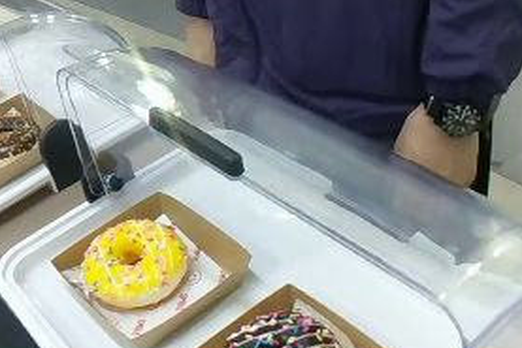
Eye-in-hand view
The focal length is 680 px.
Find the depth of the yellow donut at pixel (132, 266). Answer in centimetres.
59.1 centimetres.
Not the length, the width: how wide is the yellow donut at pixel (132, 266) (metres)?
0.091 metres.
